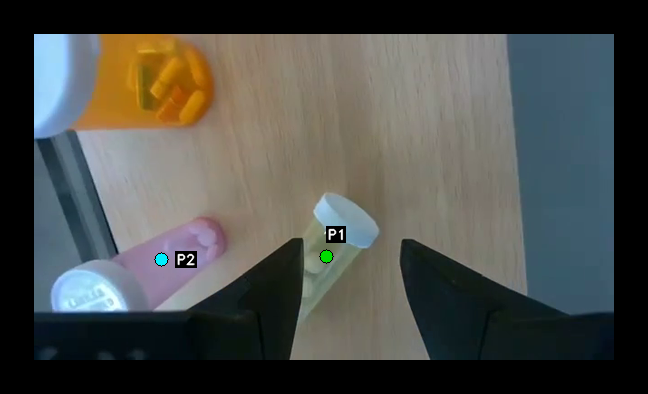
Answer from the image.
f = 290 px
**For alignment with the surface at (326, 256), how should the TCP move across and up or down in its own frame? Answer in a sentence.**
In its own frame, the gripper should go toward the surface at (326, 256) by 0.4 in left and 0.5 in down.

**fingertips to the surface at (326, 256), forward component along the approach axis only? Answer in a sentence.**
The remaining forward travel before the fingers are even with the surface at (326, 256) is 0.7 in.

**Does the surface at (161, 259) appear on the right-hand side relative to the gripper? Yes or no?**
no

